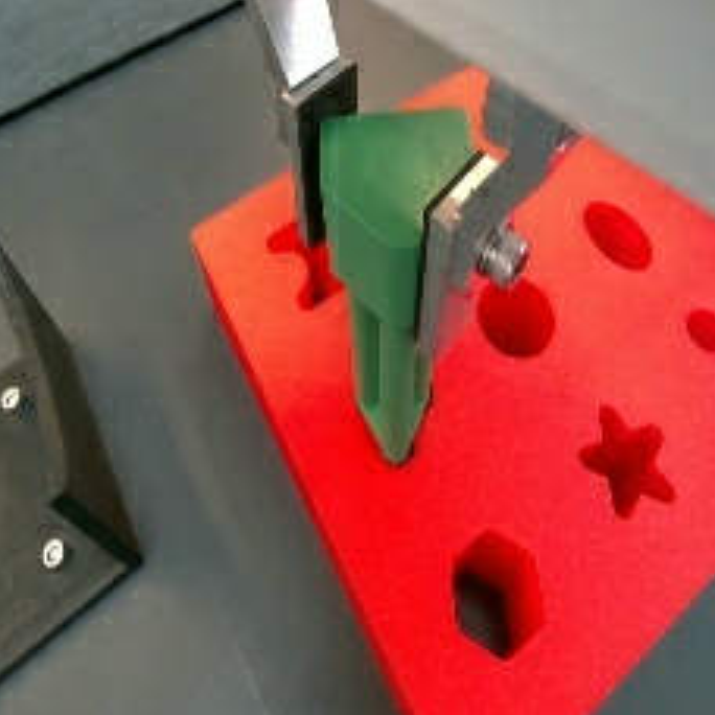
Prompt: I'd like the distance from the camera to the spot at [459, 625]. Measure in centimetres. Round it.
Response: Looks like 22 centimetres.

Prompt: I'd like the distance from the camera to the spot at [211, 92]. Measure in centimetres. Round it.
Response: Looks like 37 centimetres.

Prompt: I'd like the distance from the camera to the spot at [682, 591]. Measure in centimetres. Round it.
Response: Looks like 18 centimetres.

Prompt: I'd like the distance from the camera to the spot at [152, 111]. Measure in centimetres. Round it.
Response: Looks like 36 centimetres.

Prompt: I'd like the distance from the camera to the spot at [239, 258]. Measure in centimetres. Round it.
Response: Looks like 24 centimetres.

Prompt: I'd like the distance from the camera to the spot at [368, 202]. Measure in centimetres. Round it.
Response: Looks like 13 centimetres.

